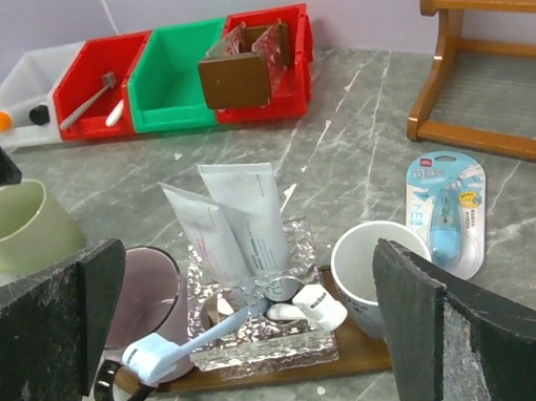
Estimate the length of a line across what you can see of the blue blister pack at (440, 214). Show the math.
Actual span ≈ 7.6 cm
Edges: (406, 214), (486, 214)
Span in the image = 486 − 406 = 80 px
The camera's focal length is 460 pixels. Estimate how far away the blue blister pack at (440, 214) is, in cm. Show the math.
Distance = focal length × actual span / span in the image = 460 × 7.6 / 80 = 43.7 cm
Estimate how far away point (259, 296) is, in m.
0.34
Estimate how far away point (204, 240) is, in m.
0.33
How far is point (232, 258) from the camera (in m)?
0.34
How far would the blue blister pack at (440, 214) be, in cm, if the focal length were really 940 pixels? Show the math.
Distance = focal length × actual span / span in the image = 940 × 7.6 / 80 = 89.3 cm
